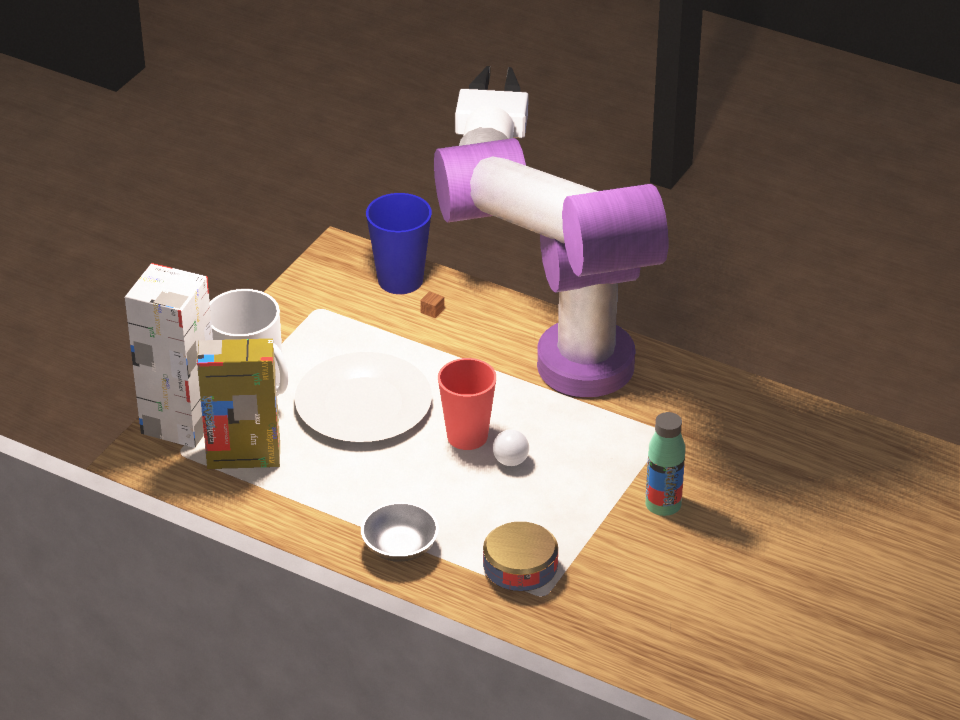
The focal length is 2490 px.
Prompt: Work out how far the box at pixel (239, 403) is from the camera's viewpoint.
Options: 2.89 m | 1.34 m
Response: 2.89 m

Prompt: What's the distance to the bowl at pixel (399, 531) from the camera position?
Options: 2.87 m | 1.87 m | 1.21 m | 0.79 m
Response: 2.87 m

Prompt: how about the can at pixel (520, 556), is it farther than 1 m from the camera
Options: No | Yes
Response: Yes

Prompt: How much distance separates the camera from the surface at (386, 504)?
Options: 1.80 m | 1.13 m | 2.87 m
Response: 2.87 m

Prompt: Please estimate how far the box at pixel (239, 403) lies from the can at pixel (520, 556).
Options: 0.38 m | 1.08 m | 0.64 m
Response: 0.38 m

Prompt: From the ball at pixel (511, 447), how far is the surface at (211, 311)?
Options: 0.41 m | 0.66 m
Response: 0.41 m

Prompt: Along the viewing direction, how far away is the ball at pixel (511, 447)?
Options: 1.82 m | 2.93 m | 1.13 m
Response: 2.93 m

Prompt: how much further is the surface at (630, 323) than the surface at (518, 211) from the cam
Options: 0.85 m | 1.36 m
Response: 1.36 m

